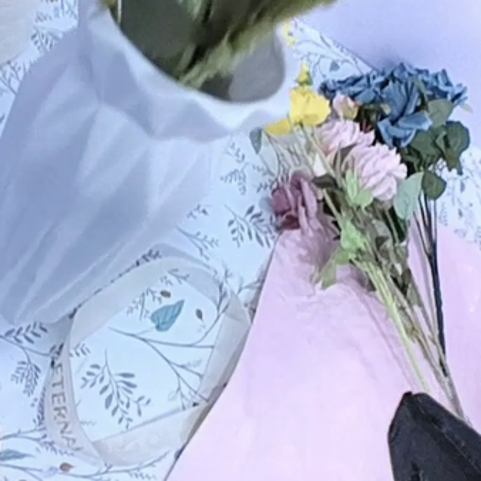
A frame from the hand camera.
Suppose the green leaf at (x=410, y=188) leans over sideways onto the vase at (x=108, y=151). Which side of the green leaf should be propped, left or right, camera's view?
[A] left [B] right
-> A
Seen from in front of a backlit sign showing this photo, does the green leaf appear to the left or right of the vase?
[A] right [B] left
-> A
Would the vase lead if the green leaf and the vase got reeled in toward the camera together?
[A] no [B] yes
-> B
